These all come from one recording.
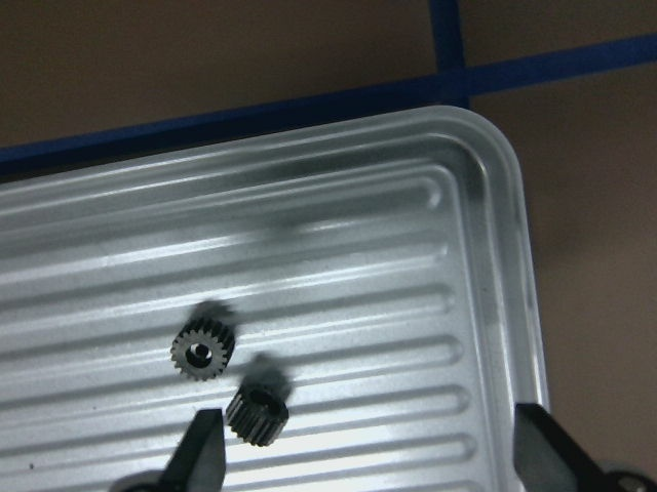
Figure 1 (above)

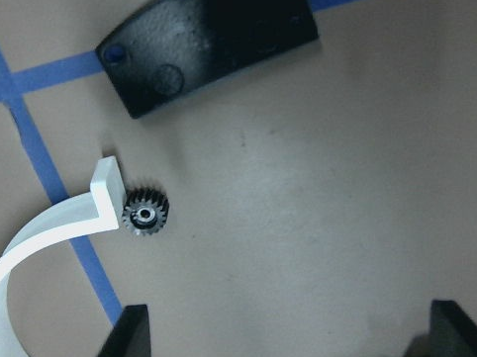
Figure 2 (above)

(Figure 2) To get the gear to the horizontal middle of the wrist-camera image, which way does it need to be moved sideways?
right
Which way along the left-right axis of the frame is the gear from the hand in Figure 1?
left
